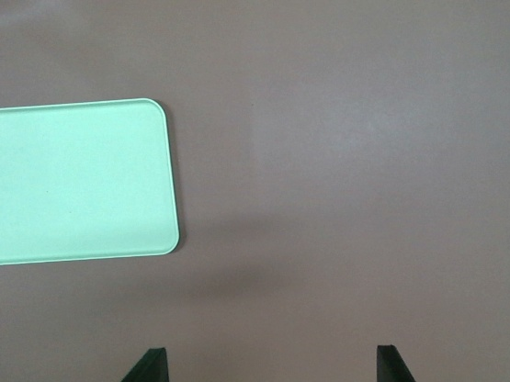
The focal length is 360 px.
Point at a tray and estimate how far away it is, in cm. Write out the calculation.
Position in the image: (86, 181)
Edges: (80, 103), (90, 258)
Size in the image = √((90 − 80)² + (258 − 103)²) = 155 px
True size ≈ 26.7 cm
Distance = focal length × true size ÷ size in the image = 360 × 26.7 ÷ 155 = 62.0 cm
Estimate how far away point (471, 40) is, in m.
0.57
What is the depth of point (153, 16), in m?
0.57
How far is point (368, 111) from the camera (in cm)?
59.1
